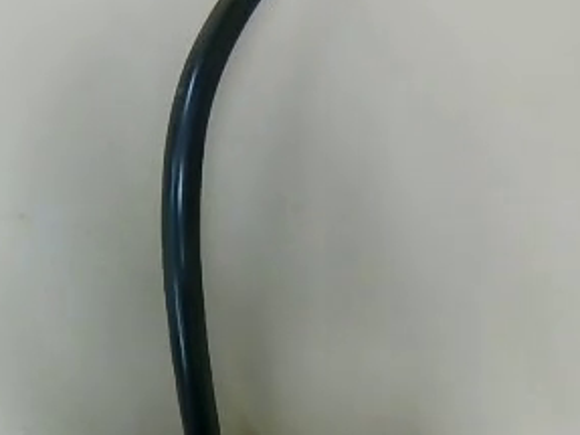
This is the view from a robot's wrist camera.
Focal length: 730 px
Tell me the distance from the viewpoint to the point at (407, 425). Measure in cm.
15.8
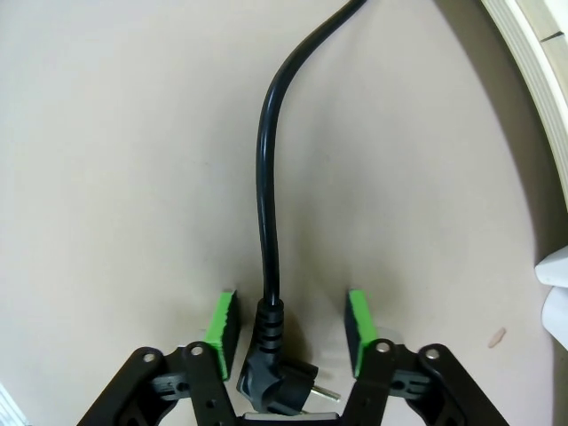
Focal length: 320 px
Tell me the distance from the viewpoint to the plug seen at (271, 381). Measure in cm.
13.6
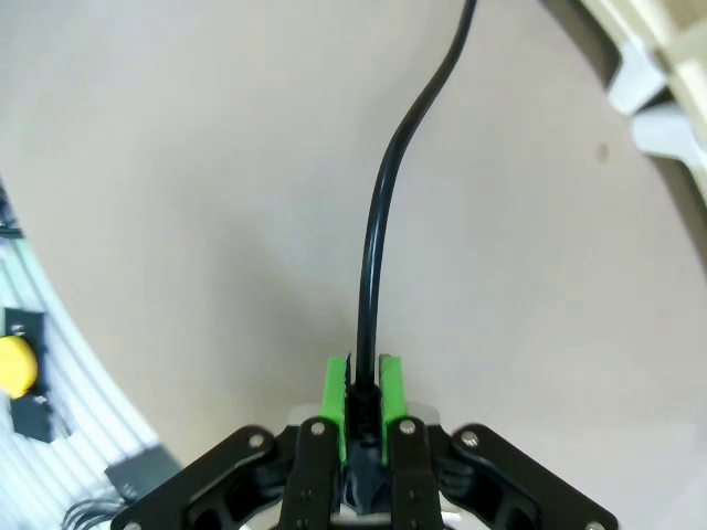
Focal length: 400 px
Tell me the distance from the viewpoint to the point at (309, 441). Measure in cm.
9.7
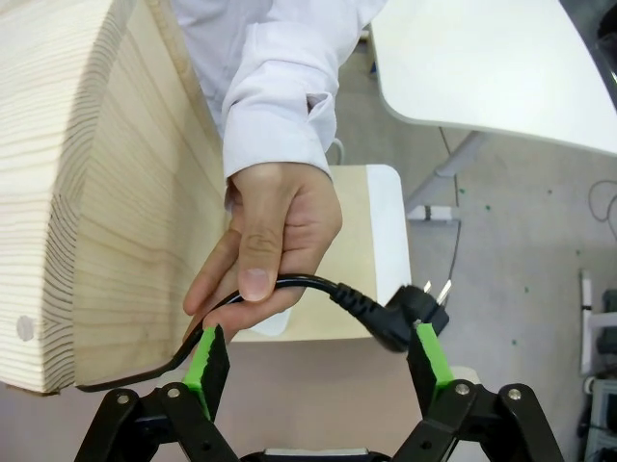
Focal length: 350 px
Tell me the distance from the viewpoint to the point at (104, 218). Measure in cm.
12.4
